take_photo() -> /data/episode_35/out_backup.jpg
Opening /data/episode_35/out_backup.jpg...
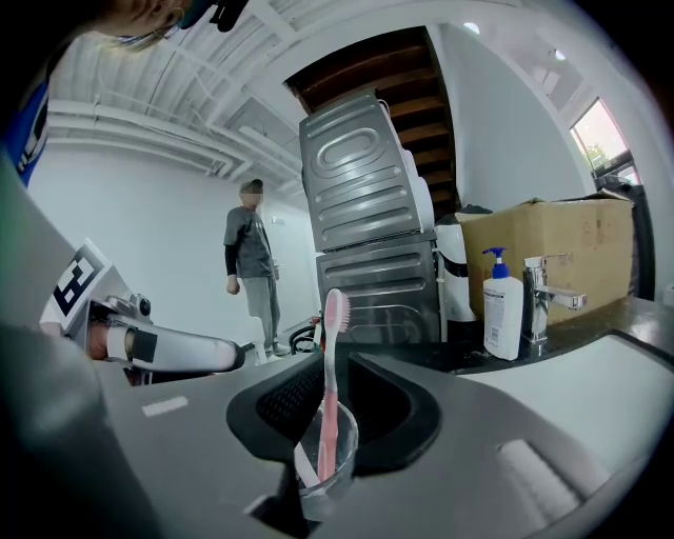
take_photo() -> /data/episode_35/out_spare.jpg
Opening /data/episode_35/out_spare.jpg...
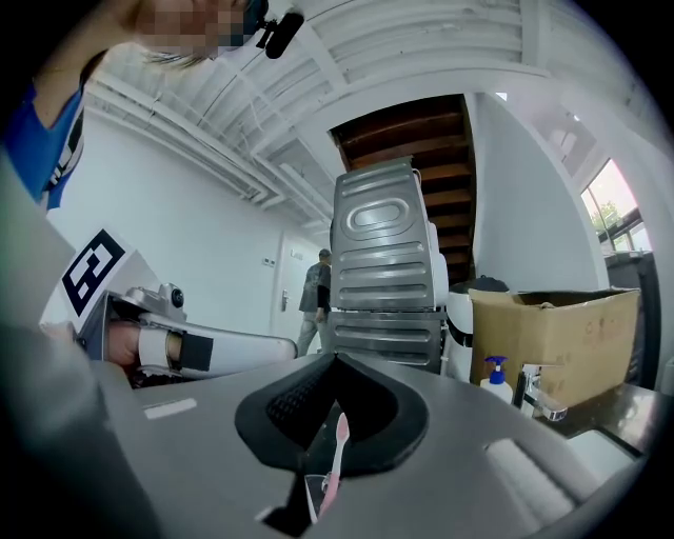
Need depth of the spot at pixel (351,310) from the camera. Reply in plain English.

Approximately 0.72 m.

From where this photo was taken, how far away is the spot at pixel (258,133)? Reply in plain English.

Around 1.25 m.

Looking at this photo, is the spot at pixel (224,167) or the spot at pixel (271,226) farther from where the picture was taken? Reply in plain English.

It would be the spot at pixel (271,226).

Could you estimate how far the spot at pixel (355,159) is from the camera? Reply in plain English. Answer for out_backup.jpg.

The camera is 0.61 m from the spot at pixel (355,159).

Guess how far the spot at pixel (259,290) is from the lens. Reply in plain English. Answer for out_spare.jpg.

2.01 m, roughly.

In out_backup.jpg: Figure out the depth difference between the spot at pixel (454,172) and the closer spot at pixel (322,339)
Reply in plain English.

by 0.38 m

